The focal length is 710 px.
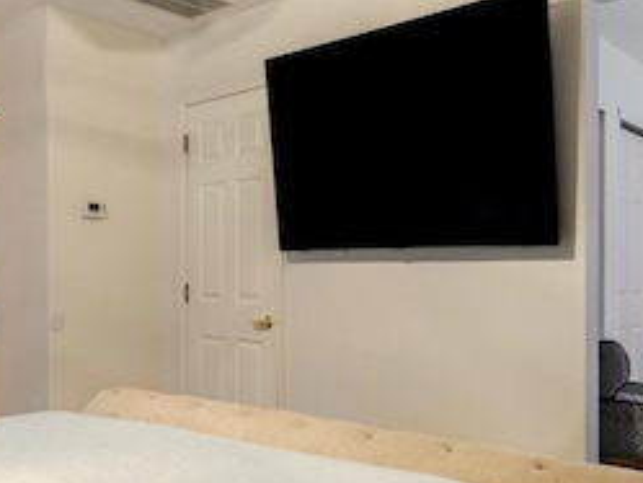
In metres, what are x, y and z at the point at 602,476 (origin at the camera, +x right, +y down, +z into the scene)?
(0.53, 0.44, 1.25)

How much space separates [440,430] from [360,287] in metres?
0.75

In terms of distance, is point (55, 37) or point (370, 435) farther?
point (55, 37)

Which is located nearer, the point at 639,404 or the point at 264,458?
the point at 264,458

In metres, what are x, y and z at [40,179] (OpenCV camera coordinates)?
(-1.41, -0.29, 3.79)

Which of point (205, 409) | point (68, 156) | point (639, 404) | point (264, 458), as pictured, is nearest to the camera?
point (264, 458)

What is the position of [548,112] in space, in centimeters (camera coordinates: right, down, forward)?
(83, -46, 255)

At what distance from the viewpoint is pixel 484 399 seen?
9.11 feet

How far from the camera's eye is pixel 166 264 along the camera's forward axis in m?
4.22

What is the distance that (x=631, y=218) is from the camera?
4619 millimetres

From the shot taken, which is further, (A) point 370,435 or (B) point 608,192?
(B) point 608,192

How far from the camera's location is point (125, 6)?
3.82 metres

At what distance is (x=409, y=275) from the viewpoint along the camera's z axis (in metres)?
3.10

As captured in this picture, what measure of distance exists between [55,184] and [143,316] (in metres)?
0.86

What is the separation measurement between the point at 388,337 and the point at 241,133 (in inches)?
55.5

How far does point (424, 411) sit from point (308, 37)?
1.85 meters

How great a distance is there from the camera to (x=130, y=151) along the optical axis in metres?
4.10

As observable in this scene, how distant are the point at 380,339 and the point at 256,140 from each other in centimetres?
127

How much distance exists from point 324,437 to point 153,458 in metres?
0.41

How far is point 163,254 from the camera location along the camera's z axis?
4223 millimetres

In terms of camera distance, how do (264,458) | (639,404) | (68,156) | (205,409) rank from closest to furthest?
(264,458) → (205,409) → (639,404) → (68,156)

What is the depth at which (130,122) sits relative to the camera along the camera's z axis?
412cm

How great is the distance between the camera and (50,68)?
380cm
